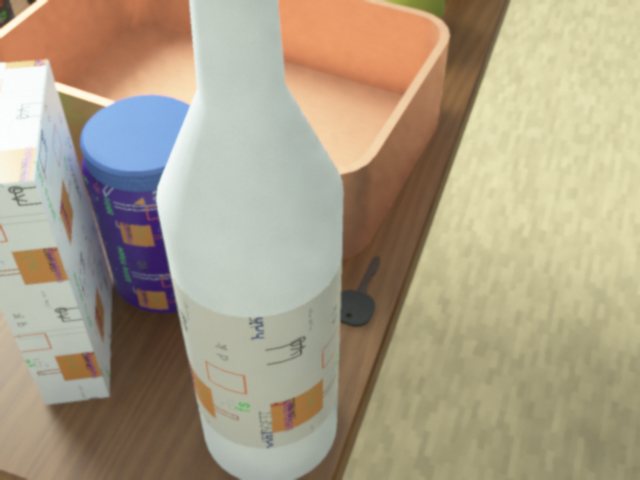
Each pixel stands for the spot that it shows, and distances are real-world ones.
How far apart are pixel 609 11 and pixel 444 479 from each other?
134.4cm

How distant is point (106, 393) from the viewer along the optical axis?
0.49 meters

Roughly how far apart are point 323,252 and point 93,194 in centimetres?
18.4

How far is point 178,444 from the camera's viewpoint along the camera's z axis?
1.540ft

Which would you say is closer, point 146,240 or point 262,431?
point 262,431

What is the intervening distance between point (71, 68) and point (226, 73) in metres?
0.45

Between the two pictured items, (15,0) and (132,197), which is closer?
(132,197)

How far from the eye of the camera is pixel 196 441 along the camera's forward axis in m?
0.47

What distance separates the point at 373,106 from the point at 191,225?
376 millimetres

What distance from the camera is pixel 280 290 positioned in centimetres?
33.3

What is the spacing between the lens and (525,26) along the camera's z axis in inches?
79.15

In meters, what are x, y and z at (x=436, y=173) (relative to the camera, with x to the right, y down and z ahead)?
(0.086, -0.049, 0.619)

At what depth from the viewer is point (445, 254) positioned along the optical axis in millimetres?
1519

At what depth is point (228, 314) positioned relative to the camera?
343 millimetres

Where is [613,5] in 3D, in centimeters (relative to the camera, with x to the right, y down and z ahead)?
(72.9, -58.2, 207.2)

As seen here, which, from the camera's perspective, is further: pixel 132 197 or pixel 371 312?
pixel 371 312

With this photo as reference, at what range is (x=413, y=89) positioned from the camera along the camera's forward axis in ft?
1.83
